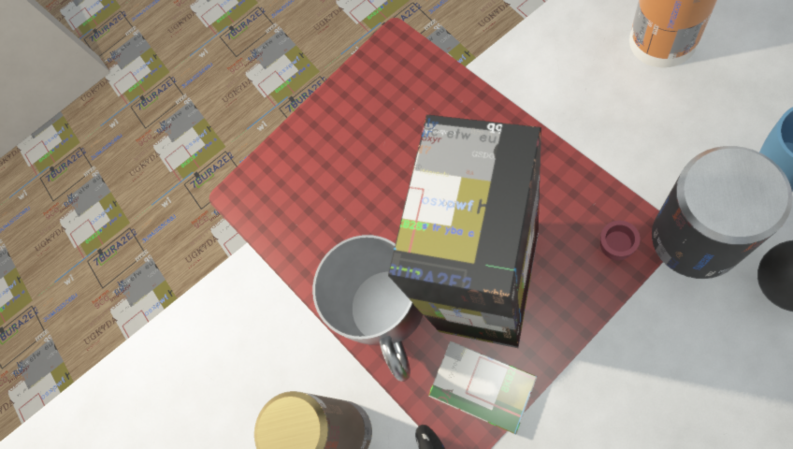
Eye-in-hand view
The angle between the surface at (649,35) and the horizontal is 90°.
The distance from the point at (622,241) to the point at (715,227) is 5in.
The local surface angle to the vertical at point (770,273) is 26°.
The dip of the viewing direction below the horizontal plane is 68°.
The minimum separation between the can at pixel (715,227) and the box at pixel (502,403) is 6in.
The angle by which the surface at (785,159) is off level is 90°.
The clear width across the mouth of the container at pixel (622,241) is 1in.
